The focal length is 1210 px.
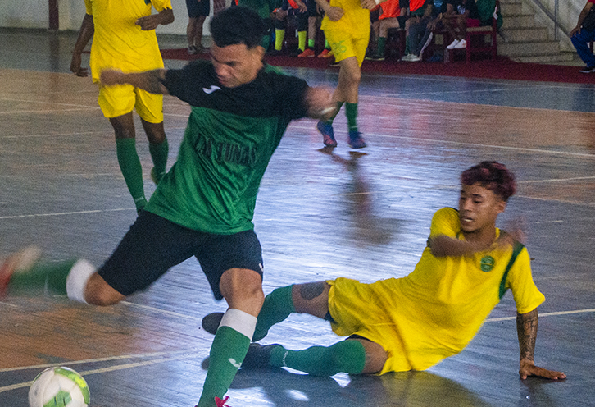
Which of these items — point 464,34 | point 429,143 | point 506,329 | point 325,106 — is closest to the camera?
point 325,106

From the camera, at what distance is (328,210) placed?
8.76 metres

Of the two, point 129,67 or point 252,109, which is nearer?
point 252,109

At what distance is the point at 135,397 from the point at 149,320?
46.1 inches

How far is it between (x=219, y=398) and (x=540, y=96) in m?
14.3

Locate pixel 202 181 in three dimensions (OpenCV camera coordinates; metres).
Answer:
(-0.36, -0.08, 4.62)

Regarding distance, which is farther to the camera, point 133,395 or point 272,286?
point 272,286

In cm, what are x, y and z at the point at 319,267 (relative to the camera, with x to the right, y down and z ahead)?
(12, 37, 687)

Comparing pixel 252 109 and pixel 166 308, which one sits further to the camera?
pixel 166 308

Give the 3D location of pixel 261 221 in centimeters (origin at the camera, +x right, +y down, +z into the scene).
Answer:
(-25, 12, 841)

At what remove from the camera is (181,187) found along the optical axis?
4.64 meters

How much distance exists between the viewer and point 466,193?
481cm

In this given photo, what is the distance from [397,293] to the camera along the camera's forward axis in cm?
505

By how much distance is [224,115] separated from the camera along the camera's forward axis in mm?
4599

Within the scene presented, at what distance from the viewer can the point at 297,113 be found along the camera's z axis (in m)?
4.54

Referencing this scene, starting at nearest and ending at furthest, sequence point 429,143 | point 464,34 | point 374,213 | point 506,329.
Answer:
point 506,329, point 374,213, point 429,143, point 464,34

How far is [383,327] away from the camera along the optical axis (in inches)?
198

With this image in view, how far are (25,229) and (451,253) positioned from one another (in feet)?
13.4

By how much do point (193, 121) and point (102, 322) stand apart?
1.52 m

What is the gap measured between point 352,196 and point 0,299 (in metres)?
3.75

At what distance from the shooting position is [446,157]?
1149cm

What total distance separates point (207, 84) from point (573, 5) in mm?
22189

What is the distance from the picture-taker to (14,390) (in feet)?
15.6
